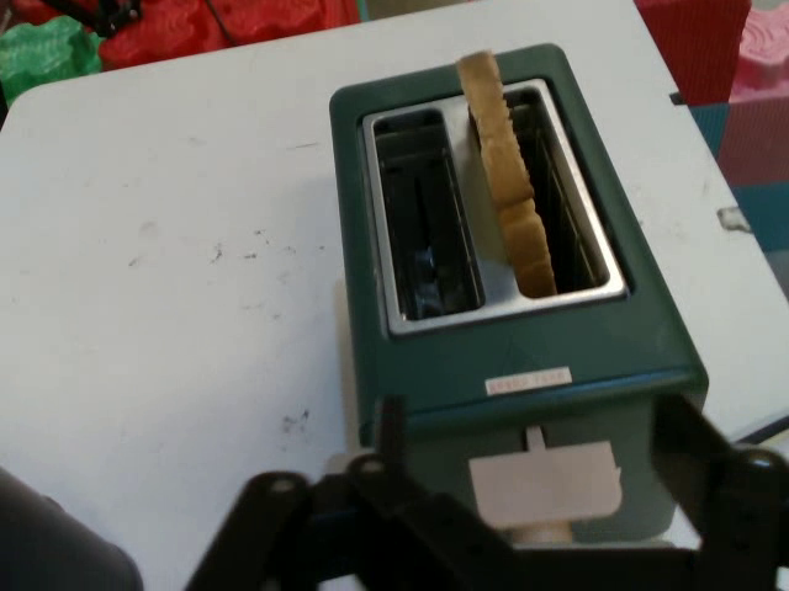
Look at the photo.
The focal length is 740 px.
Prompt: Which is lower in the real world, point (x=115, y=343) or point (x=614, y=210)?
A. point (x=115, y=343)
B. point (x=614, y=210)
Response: A. point (x=115, y=343)

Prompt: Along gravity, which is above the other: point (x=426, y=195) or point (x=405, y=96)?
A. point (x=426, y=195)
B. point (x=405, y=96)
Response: B. point (x=405, y=96)

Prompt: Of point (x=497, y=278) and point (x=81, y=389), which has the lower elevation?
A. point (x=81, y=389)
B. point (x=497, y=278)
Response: A. point (x=81, y=389)

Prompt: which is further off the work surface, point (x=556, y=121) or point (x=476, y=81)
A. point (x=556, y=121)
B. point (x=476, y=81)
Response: B. point (x=476, y=81)

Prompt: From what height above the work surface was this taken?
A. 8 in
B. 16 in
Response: B. 16 in

